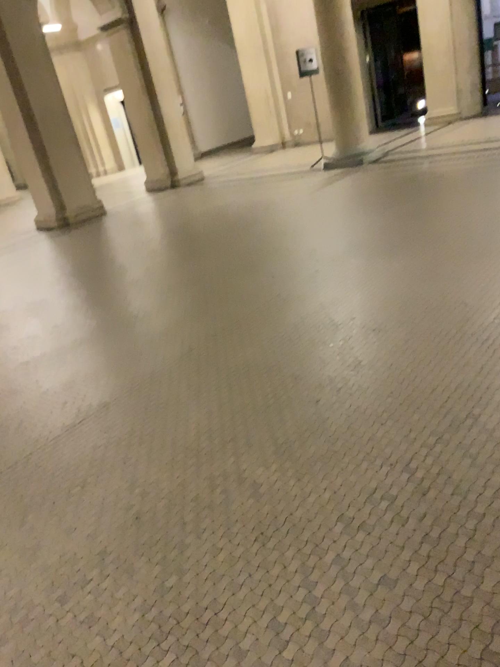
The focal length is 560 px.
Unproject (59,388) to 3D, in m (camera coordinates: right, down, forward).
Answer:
(-1.13, 0.37, 3.32)

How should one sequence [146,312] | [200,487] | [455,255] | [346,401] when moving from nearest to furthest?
1. [200,487]
2. [346,401]
3. [455,255]
4. [146,312]

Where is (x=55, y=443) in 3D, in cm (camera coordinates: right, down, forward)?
(-95, 57, 273)

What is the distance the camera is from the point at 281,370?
9.51 feet

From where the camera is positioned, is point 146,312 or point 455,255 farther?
point 146,312

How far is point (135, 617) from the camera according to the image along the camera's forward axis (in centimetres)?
165

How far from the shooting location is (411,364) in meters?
2.65

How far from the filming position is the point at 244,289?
4258 mm

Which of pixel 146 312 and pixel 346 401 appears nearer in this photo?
pixel 346 401

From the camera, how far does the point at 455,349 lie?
8.83 ft

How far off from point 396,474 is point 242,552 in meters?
0.61

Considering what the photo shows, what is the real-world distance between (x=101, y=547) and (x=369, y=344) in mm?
1672

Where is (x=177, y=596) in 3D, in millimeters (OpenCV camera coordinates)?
(-218, 821, 1690)

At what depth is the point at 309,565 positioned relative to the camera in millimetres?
1688

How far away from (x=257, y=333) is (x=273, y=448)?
4.00 feet

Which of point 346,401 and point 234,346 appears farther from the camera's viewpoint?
point 234,346

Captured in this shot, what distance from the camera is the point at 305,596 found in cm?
159

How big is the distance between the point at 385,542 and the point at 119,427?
147 centimetres

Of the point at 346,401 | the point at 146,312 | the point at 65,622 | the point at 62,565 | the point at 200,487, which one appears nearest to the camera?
the point at 65,622

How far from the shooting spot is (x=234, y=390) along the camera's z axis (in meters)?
2.81

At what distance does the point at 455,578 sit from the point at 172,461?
122 cm

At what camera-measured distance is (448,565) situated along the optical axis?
5.18ft

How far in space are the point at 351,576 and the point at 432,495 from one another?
1.35 feet
